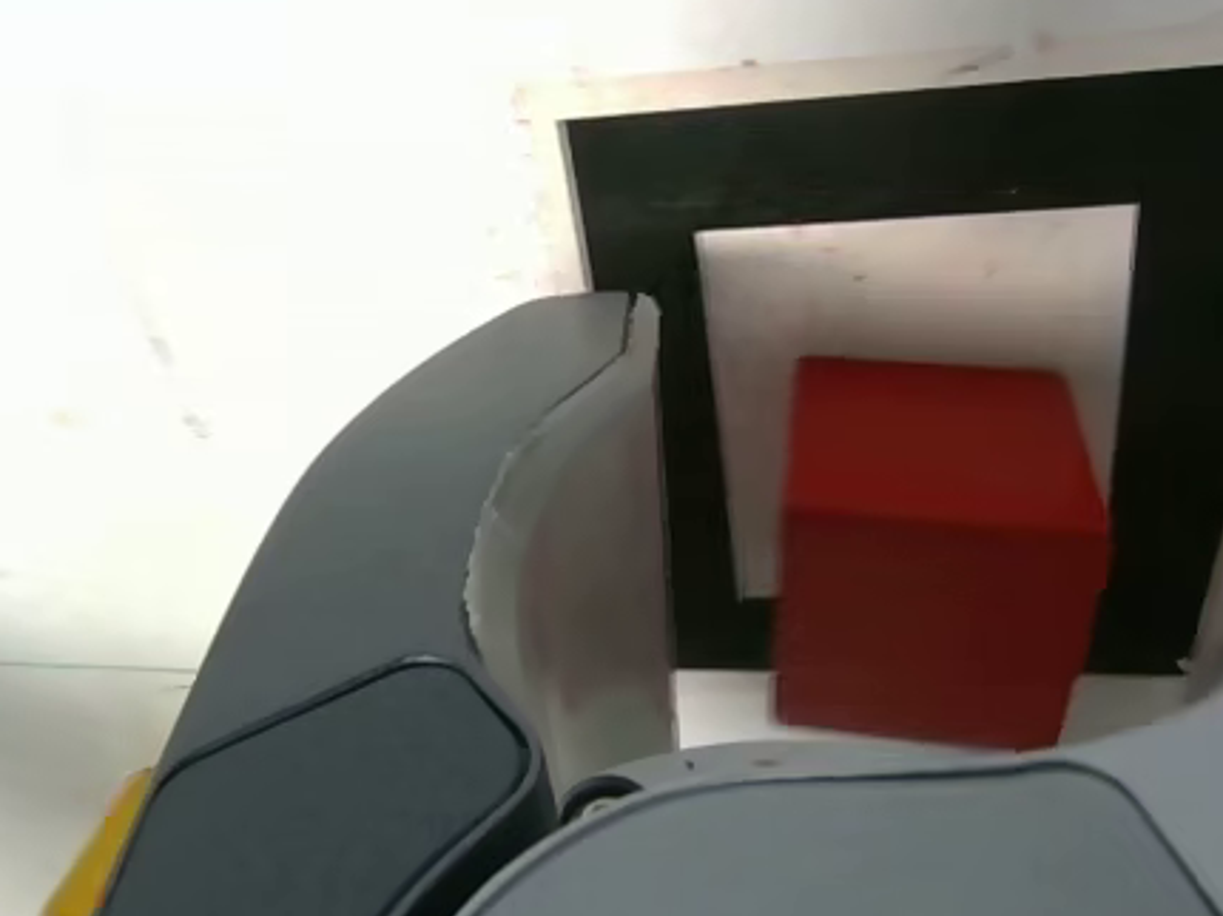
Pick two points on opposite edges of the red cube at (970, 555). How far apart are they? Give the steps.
Actual span ≈ 4.0 cm
Opposite edges: (783, 544), (1107, 564)
Span in pixels = √((1107 − 783)² + (564 − 544)²) = 325 px
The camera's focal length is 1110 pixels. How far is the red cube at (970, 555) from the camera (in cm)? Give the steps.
Distance from the camera = focal length × actual span / span in pixels = 1110 × 4.0 / 325 = 13.7 cm
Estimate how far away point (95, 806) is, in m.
0.27
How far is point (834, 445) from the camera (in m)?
0.15
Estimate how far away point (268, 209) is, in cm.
17.5
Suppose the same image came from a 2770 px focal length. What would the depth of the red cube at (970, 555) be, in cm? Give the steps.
Distance from the camera = focal length × actual span / span in pixels = 2770 × 4.0 / 325 = 34.1 cm
